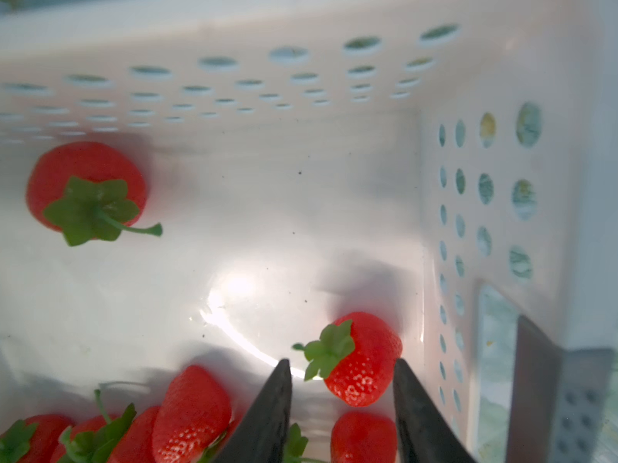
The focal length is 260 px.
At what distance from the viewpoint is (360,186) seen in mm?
125

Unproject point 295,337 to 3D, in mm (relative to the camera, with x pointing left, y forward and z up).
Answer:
(7, 152, -57)

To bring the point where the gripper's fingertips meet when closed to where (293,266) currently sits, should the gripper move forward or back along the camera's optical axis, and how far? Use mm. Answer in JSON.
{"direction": "forward", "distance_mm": 45}

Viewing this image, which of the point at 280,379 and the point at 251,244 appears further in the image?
the point at 251,244

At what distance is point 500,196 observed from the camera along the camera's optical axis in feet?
0.211

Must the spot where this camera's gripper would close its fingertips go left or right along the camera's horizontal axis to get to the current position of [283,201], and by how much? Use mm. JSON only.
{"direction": "left", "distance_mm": 21}

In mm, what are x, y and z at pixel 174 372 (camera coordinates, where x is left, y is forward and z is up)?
(82, 170, -82)

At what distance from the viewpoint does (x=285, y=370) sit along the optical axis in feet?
0.303

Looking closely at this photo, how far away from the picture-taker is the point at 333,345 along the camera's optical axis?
0.120 m

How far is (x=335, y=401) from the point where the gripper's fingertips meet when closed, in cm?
8.3

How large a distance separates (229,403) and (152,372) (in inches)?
2.13

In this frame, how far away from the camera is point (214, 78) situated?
68 millimetres

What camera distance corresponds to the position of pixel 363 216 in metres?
0.129

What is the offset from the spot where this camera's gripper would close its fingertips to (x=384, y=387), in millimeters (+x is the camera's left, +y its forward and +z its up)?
(-27, 26, -20)

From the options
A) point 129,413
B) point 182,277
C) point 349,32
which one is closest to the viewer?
point 349,32

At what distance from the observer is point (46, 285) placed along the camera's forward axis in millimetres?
163

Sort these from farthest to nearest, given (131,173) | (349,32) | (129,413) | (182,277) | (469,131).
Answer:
1. (129,413)
2. (182,277)
3. (131,173)
4. (469,131)
5. (349,32)

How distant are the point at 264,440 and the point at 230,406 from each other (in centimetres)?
9.8

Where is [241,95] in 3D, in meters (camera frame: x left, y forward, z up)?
(0.020, 0.080, 0.039)

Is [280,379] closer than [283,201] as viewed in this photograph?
Yes

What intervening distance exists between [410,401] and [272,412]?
0.135 ft

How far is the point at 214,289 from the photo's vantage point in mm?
150

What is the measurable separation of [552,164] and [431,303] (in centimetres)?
9.3

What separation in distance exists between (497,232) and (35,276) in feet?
0.750

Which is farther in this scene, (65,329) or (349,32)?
(65,329)

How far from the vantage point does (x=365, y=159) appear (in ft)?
0.399

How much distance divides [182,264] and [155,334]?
4.9cm
